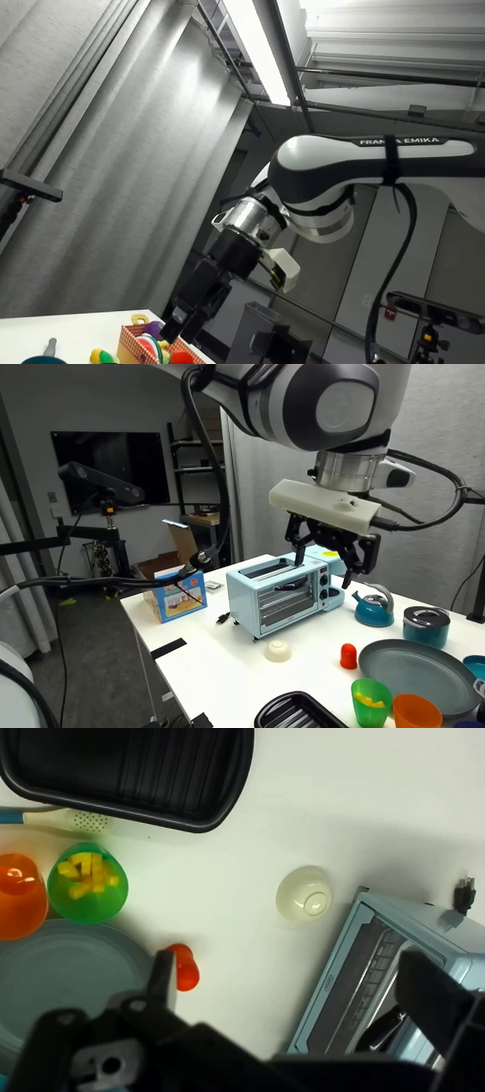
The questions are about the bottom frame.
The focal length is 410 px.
**Is the orange cup near (3,910) less than 20 centimetres out from the lens?
1: No
2: Yes**
1

**If I'm looking through this camera, how far away is the green cup near (91,906)?
1: 22.8 centimetres
2: 43.1 centimetres
3: 12.1 centimetres**
2

**How far is it from the spot at (224,760) over to the orange cup near (3,910)?
1: 10.3 centimetres
2: 17.3 centimetres
3: 6.1 centimetres
4: 29.2 centimetres**
4

**Report the depth value at the spot at (9,904).
1: 85.5 centimetres
2: 43.1 centimetres
3: 21.7 centimetres**
2

**what depth is the spot at (429,950) at
1: 72.6 centimetres
2: 22.0 centimetres
3: 48.8 centimetres
4: 32.8 centimetres**
3

**Calculate the distance from the spot at (198,953) to the green cup near (91,906).
1: 2.5 centimetres
2: 18.3 centimetres
3: 9.5 centimetres
4: 4.9 centimetres**
2

